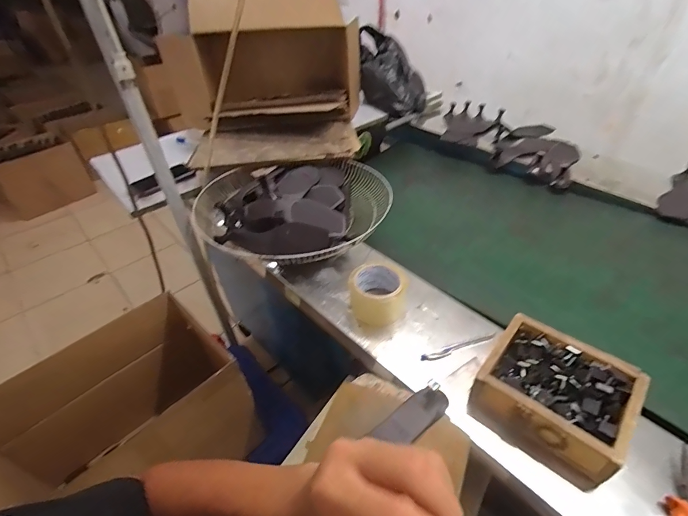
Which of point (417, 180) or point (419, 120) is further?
point (419, 120)

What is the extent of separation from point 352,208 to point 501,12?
5.144ft

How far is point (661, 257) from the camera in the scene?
75.2 centimetres

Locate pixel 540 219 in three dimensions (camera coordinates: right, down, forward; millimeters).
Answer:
(479, -94, 886)

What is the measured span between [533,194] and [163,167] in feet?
3.20

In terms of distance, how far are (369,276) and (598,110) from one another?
162.7cm

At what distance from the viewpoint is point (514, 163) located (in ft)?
3.46

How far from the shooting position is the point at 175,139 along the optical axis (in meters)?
1.18

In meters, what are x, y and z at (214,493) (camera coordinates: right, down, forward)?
(-0.109, 0.198, 0.310)

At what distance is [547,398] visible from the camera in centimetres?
48.0

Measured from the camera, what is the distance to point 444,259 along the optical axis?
0.78 metres

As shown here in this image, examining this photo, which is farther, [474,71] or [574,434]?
[474,71]

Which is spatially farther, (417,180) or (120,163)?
(120,163)

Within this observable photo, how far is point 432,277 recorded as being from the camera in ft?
2.42

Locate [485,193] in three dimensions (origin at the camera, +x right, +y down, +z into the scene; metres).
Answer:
(0.387, -0.176, 0.998)

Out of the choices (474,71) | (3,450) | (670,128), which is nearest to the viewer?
(3,450)

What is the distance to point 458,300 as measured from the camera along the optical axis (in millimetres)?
694

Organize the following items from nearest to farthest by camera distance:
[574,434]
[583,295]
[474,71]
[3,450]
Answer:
1. [574,434]
2. [583,295]
3. [3,450]
4. [474,71]

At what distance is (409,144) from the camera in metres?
1.28

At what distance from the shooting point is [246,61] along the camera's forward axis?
3.547ft

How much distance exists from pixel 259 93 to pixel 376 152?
43.5 centimetres

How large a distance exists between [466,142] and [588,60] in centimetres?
97.2

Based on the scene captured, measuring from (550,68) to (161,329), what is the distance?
1970mm
